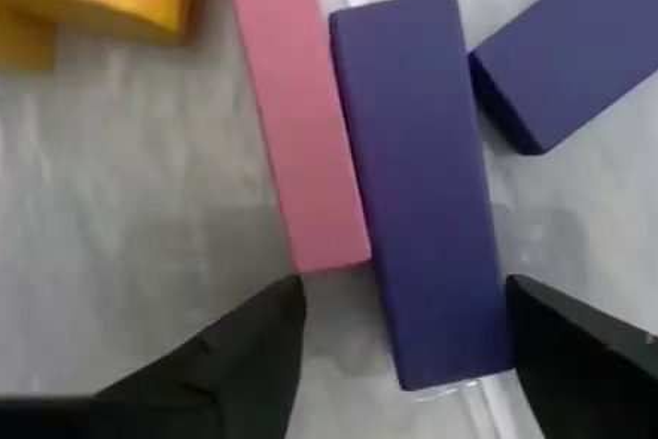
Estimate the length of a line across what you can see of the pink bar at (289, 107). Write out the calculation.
Real span ≈ 1.4 cm
Edges: (259, 114), (338, 97)
Span in the image = √((338 - 259)² + (114 - 97)²) = 81 px
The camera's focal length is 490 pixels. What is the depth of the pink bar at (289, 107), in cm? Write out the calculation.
Distance = focal length · real span / span in the image = 490 · 1.4 / 81 = 8.5 cm
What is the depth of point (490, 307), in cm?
9.2
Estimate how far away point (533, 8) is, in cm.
9.1
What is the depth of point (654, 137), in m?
0.108
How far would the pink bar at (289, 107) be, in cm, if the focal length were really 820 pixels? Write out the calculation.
Distance = focal length · real span / span in the image = 820 · 1.4 / 81 = 14.2 cm
